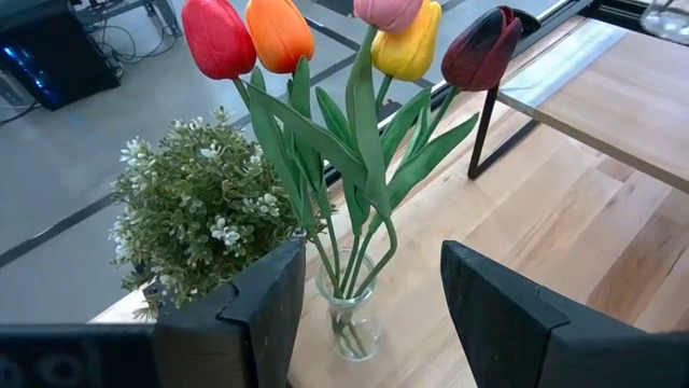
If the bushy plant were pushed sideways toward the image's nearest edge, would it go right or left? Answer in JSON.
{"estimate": "left"}

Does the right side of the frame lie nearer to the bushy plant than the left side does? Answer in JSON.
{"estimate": "no"}

